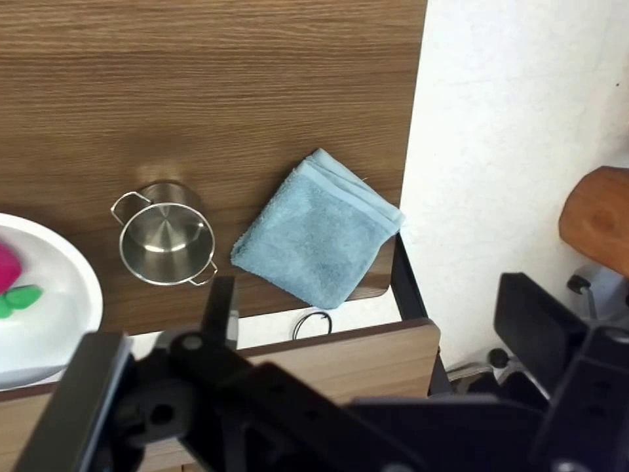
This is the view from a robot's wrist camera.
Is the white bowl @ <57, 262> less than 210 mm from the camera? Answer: No.
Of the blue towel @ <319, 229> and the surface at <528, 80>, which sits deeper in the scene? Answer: I think the surface at <528, 80>.
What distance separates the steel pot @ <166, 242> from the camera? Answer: The depth is 55.5 cm.
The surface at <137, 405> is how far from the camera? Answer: About 9.9 cm from the camera.
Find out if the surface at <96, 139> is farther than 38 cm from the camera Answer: Yes.
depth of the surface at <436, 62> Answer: Its depth is about 136.9 cm.
